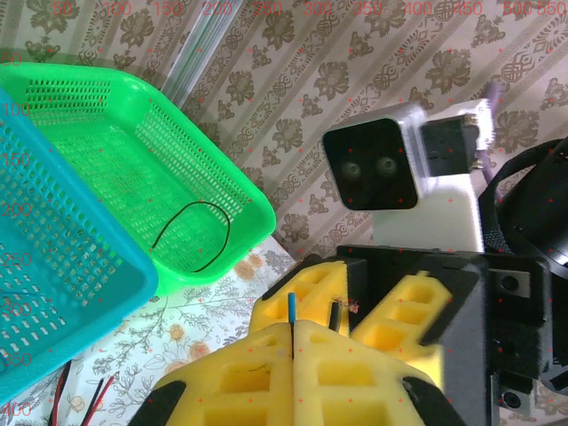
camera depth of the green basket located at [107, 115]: 23.3 in
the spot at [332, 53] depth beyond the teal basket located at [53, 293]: 9.8 in
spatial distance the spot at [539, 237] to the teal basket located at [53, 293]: 17.0 in
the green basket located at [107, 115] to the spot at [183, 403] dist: 25.3 in
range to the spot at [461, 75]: 21.6 in
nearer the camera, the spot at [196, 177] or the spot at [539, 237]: the spot at [539, 237]
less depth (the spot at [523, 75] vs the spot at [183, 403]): the spot at [183, 403]
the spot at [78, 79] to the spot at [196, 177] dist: 8.9 in
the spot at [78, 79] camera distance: 19.9 in
